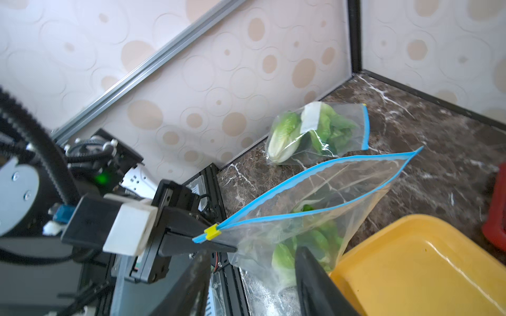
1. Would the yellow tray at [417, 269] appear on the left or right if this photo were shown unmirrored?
right
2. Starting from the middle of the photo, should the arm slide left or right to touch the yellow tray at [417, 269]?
right
